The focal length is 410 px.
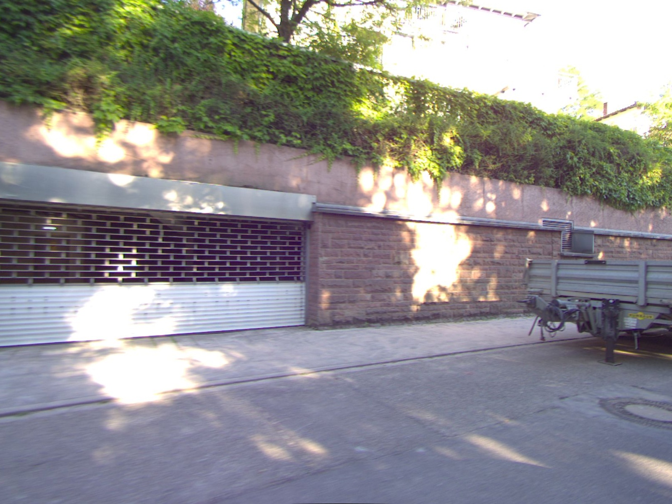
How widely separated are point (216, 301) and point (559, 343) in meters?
6.25

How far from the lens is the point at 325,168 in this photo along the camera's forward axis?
902cm

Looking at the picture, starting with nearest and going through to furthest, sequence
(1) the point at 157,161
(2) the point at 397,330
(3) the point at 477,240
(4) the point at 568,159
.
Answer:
(1) the point at 157,161 → (2) the point at 397,330 → (3) the point at 477,240 → (4) the point at 568,159

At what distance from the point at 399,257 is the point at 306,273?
213 centimetres

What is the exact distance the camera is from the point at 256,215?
8.12m

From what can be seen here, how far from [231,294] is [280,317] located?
3.67 ft

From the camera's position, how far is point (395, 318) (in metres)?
9.10

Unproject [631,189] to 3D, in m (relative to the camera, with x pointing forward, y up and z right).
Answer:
(14.20, 2.08, 10.25)

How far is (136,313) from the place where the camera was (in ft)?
23.2

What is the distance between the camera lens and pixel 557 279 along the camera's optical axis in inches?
276

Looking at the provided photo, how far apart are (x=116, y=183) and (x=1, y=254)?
780 cm

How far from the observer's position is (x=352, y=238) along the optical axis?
860 centimetres

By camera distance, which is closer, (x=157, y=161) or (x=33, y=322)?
(x=33, y=322)

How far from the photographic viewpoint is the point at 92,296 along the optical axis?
6758 millimetres

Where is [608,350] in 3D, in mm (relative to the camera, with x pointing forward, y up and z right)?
(6764, -1567, 4520)

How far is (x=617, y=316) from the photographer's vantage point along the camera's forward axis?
6.16 metres

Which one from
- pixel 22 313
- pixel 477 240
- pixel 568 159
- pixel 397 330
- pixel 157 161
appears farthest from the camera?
pixel 568 159

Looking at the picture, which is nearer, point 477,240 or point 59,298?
point 59,298

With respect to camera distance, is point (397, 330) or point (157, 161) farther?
point (397, 330)

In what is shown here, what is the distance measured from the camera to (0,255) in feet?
38.2

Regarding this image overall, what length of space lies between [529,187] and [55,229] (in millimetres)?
14261

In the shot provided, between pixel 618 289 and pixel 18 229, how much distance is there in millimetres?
15078

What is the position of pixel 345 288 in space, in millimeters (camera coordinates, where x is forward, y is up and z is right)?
(8474, -713, 201)
